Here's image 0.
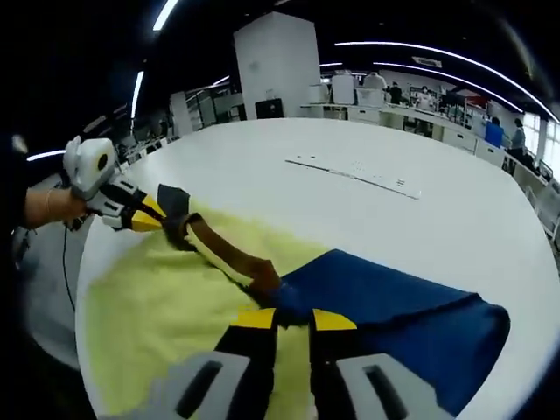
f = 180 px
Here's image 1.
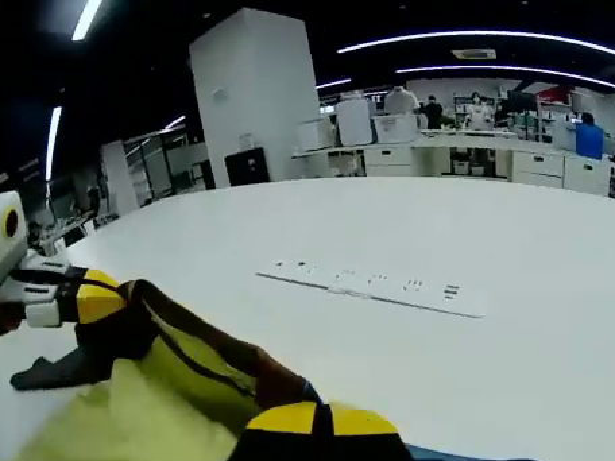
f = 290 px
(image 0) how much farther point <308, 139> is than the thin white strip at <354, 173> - 21.5 centimeters
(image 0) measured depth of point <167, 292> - 16.2 centimeters
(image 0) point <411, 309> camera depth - 11.1 centimeters
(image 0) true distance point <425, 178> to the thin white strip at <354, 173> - 15.9 centimeters
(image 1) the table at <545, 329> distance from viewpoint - 17.8 centimeters
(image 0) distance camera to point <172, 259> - 19.2 centimeters
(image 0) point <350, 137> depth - 53.2 centimeters
